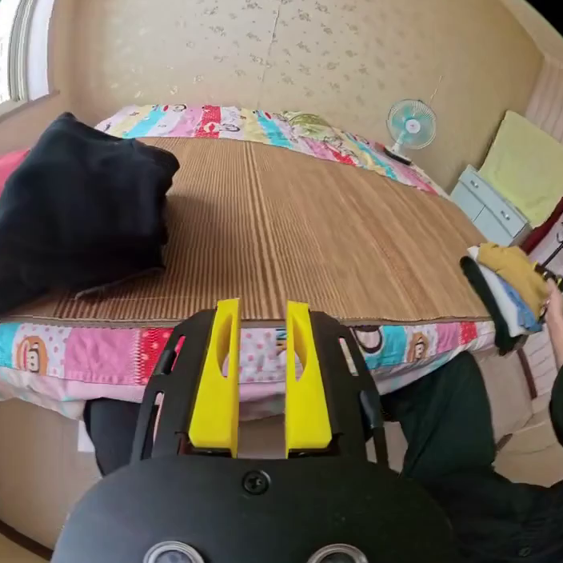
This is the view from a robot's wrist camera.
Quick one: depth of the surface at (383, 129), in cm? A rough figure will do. 159 centimetres.
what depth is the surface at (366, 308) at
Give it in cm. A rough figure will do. 41 centimetres.
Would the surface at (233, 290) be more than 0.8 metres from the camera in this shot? No.
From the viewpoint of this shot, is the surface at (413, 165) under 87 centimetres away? No.
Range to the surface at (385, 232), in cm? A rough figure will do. 64 centimetres.
